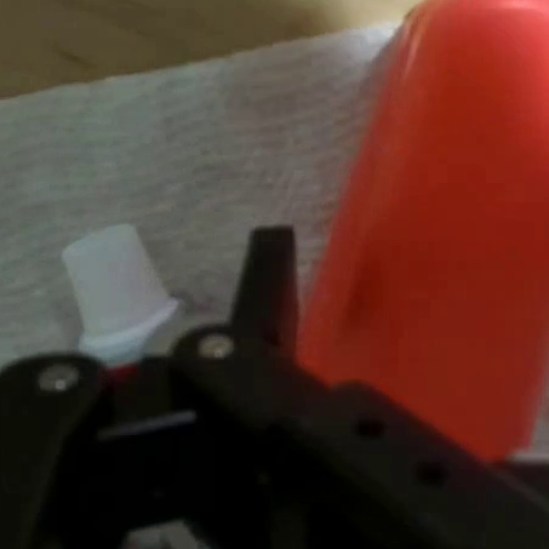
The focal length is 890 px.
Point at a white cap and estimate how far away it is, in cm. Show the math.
Location: (114, 284)
Edge pixels: (78, 314), (158, 274)
Apparent size = √((158 - 78)² + (314 - 274)²) = 89 px
Physical size ≈ 1.9 cm
Distance from the camera = focal length × physical size / apparent size = 890 × 1.9 / 89 = 19.0 cm
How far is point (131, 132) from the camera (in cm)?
19.6
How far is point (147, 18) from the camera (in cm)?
19.1
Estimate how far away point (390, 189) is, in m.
0.169
